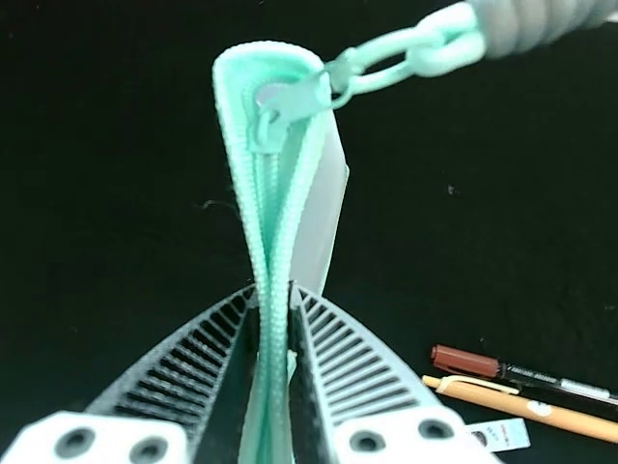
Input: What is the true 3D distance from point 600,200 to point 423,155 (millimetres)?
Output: 126 mm.
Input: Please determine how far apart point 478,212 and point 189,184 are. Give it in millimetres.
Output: 204 mm.
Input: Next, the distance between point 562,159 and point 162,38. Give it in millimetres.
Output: 314 mm.
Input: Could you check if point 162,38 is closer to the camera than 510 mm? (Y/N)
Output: Y.
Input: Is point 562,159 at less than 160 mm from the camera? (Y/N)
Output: N.
